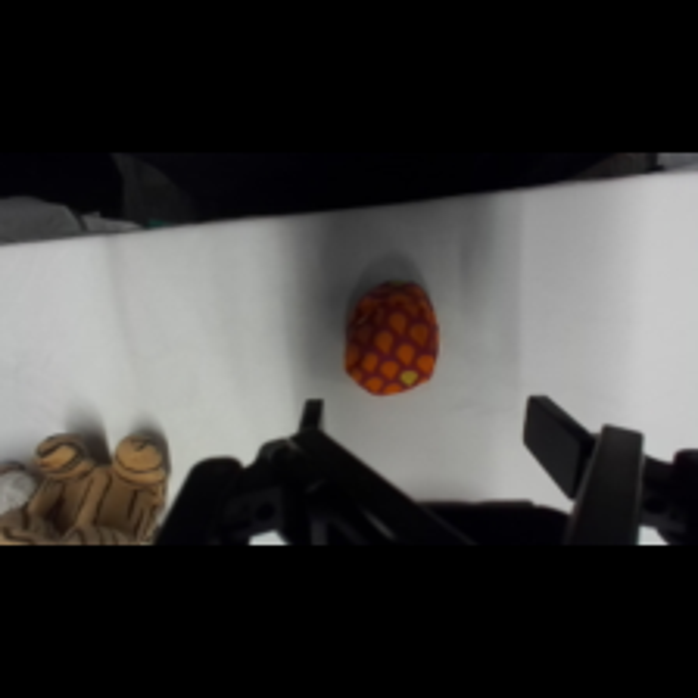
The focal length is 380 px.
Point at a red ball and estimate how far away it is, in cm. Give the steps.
Location: (391, 338)
Edges: (392, 282), (392, 394)
Size in the image = 394 - 282 = 112 px
Actual size ≈ 6.8 cm
Depth = focal length × actual size / size in the image = 380 × 6.8 / 112 = 23.1 cm
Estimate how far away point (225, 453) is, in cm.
28.3
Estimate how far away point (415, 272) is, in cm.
25.9
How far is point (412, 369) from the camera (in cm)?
22.0
